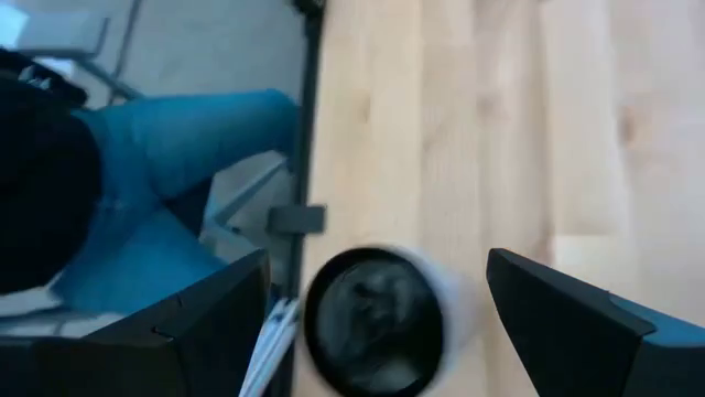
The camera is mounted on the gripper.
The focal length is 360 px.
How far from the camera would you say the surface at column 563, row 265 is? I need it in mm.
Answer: 236 millimetres
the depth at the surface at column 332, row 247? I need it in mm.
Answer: 309 millimetres
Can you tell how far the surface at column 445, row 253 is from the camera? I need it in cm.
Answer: 26.9 centimetres
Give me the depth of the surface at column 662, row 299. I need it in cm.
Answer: 21.1 centimetres
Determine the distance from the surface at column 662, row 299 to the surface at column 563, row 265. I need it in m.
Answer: 0.054 metres
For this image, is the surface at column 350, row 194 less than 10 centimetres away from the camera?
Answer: no
